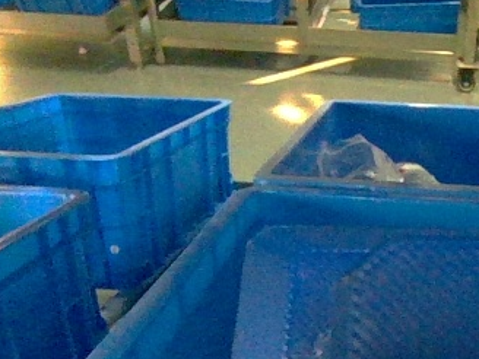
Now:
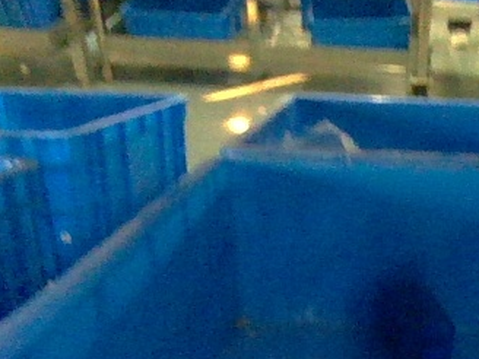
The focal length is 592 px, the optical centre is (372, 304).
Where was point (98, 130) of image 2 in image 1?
[145, 148]
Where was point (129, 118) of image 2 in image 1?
[174, 132]
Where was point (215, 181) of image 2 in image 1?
[245, 216]
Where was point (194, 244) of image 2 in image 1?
[226, 280]
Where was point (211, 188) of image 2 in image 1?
[243, 223]
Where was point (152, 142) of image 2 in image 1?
[196, 150]
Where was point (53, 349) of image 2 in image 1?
out of view
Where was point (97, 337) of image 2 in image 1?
out of view
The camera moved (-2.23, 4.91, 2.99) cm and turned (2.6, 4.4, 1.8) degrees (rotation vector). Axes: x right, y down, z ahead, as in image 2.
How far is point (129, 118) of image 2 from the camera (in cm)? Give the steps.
In image 1: (174, 132)
Lens distortion: small
With the camera's turn undone = (174, 132) rotated by (-2.6, -4.4, -1.8) degrees = (120, 163)
Disparity in y = 163 - 118 = 45 px
Pixels from centre = 163 - 304 = -141 px
Depth = (focal length · move down - pixels from centre · move ahead) / disparity = (592 · 4.91 - (-141) · 2.99) / 45 = (2906.72 - (-421.59)) / 45 = 3328.31 / 45 = 74.0 cm
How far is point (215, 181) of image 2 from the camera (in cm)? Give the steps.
In image 1: (245, 216)
Lens distortion: small
With the camera's turn undone = (245, 216) rotated by (-2.6, -4.4, -1.8) degrees = (195, 247)
Disparity in y = 247 - 181 = 66 px
Pixels from centre = 247 - 304 = -57 px
Depth = (focal length · move down - pixels from centre · move ahead) / disparity = (592 · 4.91 - (-57) · 2.99) / 66 = (2906.72 - (-170.43)) / 66 = 3077.15 / 66 = 46.6 cm
